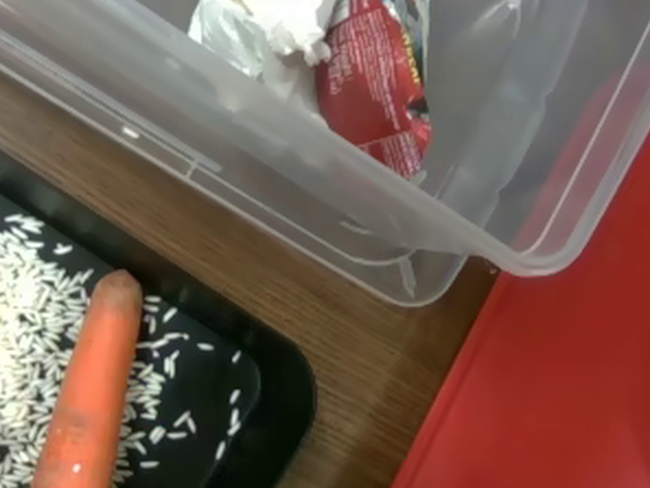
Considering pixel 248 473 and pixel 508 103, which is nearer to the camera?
pixel 248 473

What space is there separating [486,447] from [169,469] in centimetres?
14.0

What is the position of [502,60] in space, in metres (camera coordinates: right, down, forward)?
(0.082, -0.084, 0.327)

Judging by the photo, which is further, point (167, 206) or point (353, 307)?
point (353, 307)

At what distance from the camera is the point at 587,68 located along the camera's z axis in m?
0.305

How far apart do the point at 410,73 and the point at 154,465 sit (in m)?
0.172

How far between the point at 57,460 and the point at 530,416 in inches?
8.03

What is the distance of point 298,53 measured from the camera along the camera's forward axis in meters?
0.256

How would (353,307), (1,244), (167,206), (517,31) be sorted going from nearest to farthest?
(1,244), (167,206), (353,307), (517,31)

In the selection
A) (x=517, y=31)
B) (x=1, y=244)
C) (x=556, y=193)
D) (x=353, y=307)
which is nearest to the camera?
(x=556, y=193)

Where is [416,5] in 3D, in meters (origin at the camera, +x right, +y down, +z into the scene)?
(0.033, -0.086, 0.257)

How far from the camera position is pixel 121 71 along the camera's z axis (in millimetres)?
260

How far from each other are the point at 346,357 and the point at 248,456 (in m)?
0.058

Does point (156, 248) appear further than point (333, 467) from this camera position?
No

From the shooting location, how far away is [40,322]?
0.258m

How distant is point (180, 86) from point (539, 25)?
7.11 inches

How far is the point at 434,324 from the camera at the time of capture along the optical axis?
314 millimetres

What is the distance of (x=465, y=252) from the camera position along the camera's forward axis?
8.88 inches

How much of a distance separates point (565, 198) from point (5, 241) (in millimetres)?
194

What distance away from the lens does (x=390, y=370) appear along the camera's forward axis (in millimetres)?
306

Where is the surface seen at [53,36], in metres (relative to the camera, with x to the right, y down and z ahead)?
(-0.098, -0.075, 0.259)

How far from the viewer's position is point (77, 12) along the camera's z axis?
0.212 meters

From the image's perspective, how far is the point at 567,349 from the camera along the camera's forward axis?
0.332 metres
